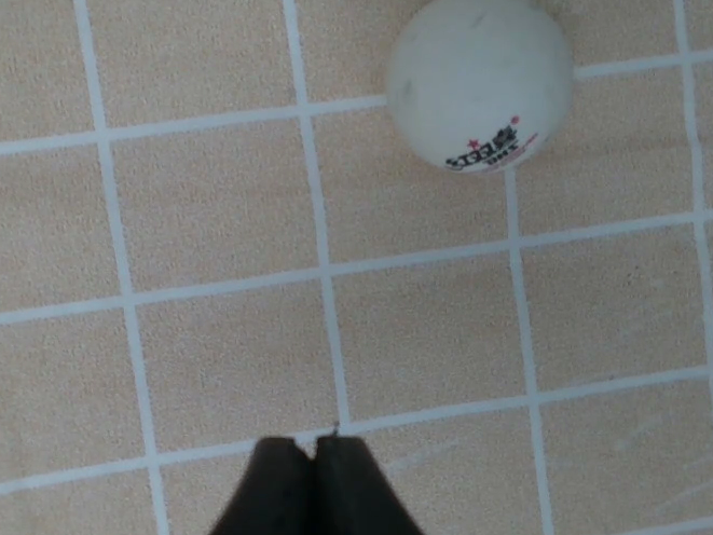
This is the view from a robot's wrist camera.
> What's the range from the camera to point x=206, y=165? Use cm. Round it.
23 centimeters
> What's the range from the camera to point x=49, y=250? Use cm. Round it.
22 centimeters
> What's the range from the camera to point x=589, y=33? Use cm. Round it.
24 centimeters
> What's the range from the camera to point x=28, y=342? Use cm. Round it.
22 centimeters
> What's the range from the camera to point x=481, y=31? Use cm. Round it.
20 centimeters
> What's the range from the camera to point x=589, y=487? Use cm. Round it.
25 centimeters
